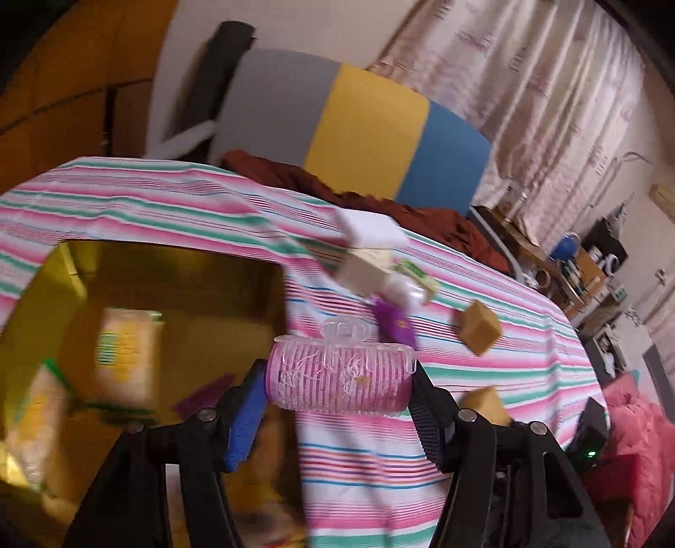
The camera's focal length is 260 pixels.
The distance of the gold-lined box at (169, 270) from pixel (316, 277) is about 169 mm.
The actual distance between pixel (455, 206) and pixel (415, 278) is close to 890 mm.
From the look of it, the gold-lined box at (169, 270) is 225 mm from the camera.
Between pixel (426, 93) and pixel (207, 152), the distance is 980 mm.
Between pixel (415, 278) and pixel (207, 152), the more distant from the lens is pixel (207, 152).
The photo places pixel (455, 206) at a depth of 1030 mm.
The 3D distance between pixel (417, 194) and pixel (132, 337) comes to 1058 mm.
